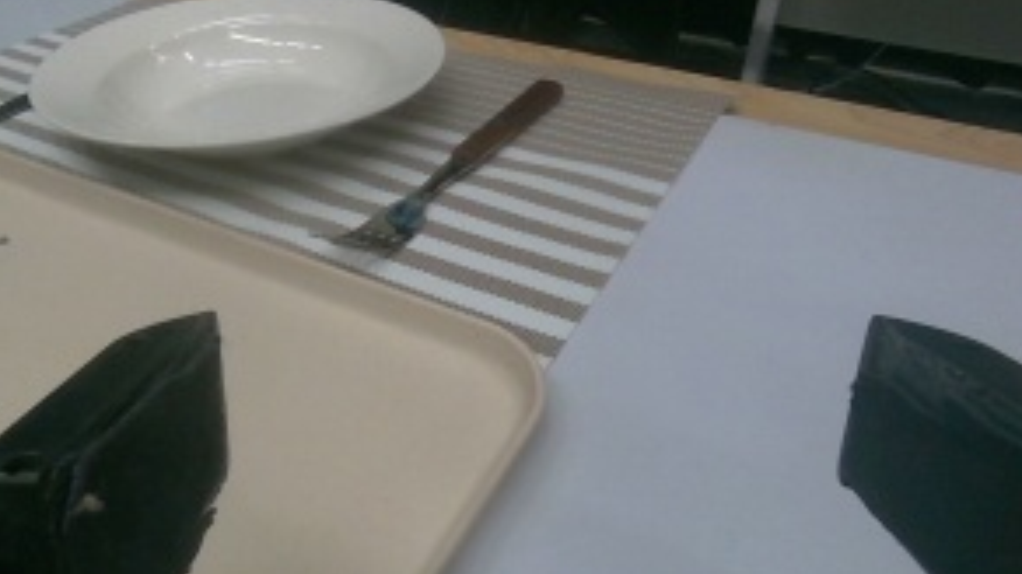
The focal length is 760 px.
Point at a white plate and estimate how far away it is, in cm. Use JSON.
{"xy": [232, 75], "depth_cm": 45.0}
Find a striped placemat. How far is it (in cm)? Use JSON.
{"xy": [516, 253], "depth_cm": 31.8}
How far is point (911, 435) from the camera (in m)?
0.083
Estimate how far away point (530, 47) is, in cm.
55.5
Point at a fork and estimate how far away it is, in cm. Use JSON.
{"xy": [400, 218], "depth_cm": 33.7}
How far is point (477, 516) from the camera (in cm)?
20.4
